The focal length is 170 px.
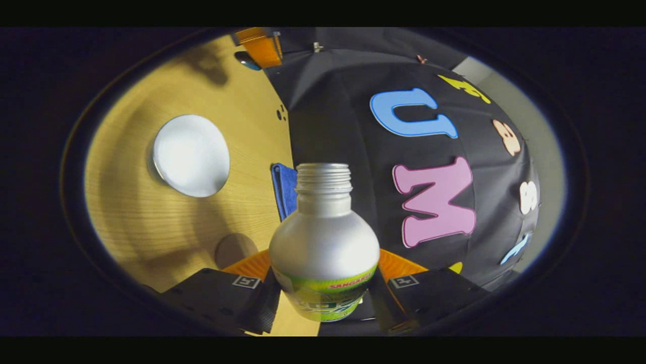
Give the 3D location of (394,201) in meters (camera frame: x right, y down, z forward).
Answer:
(0.231, 0.059, 0.493)

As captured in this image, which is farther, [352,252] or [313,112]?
[313,112]

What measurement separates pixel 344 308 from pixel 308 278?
59mm

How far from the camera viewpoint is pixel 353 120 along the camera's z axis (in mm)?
535

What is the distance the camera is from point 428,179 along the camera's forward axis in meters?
0.46

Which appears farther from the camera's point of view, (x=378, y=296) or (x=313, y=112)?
(x=313, y=112)

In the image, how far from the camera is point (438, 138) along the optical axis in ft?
1.46

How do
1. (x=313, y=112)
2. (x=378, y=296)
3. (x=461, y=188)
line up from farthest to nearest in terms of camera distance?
(x=313, y=112) > (x=461, y=188) > (x=378, y=296)

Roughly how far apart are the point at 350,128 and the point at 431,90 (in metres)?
0.40

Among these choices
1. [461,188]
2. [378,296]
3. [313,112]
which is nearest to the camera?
[378,296]

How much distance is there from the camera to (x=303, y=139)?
0.58 metres

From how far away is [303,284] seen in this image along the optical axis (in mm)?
74

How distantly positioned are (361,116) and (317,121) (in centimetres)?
16.8

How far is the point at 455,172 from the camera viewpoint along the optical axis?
0.43m

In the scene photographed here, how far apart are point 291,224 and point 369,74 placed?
0.63 m

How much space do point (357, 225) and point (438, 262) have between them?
599mm

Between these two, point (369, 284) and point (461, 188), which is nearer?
point (369, 284)

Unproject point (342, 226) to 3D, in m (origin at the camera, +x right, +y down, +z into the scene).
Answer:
(0.010, 0.025, 0.085)

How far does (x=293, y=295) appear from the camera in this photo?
0.274 feet

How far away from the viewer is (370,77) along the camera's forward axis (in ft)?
1.46

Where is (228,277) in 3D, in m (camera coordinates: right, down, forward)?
(-0.056, 0.060, 0.067)

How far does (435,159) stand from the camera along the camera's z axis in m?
0.45

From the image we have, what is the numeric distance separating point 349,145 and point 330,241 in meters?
0.51
